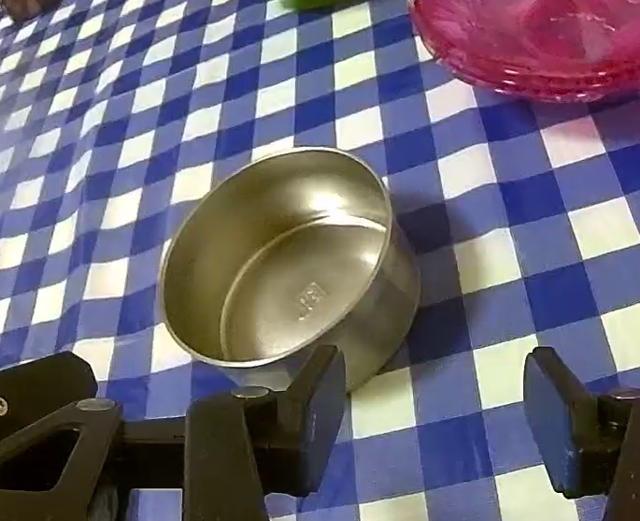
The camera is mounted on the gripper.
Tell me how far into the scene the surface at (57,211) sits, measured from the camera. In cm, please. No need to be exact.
about 48 cm

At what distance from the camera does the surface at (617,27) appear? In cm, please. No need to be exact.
about 34 cm

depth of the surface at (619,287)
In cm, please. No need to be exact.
about 27 cm

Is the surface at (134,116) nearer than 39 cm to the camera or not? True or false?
false

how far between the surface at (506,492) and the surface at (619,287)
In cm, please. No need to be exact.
about 10 cm

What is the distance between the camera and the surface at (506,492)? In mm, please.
about 245 mm

